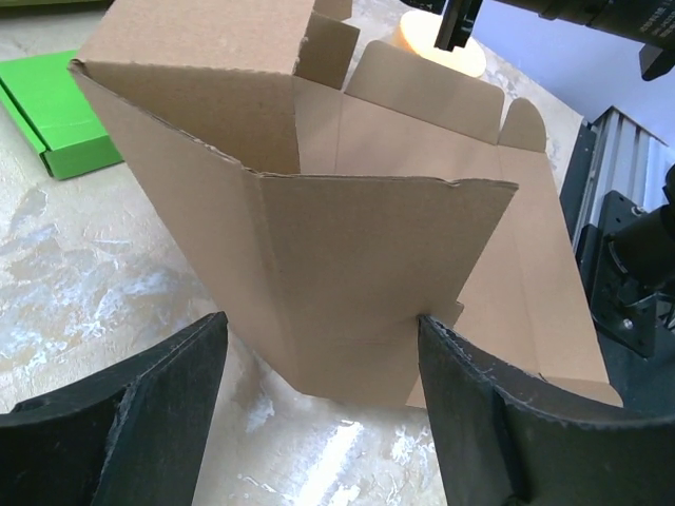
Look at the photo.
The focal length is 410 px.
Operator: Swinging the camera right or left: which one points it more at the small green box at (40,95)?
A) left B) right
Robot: A
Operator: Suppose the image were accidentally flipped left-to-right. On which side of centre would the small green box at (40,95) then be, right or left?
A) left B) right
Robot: B
